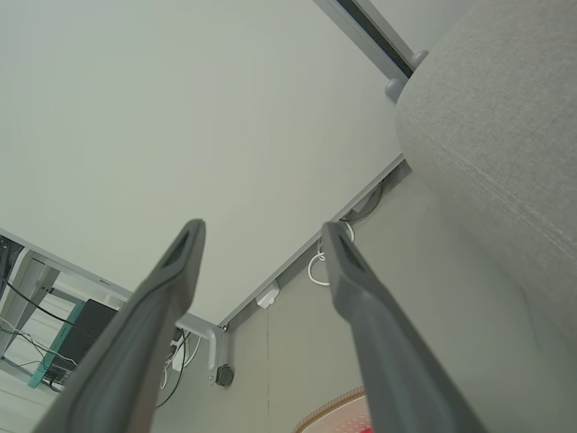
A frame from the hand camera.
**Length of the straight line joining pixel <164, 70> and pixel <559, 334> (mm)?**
Roughly 826 mm.

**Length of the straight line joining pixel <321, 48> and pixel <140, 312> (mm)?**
Roughly 682 mm.

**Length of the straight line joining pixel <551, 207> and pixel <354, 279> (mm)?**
Roughly 183 mm.

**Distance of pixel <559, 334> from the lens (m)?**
Roughly 0.418 m.

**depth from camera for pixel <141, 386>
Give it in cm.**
Roughly 5.6 cm.

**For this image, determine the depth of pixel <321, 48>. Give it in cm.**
Roughly 62.3 cm.

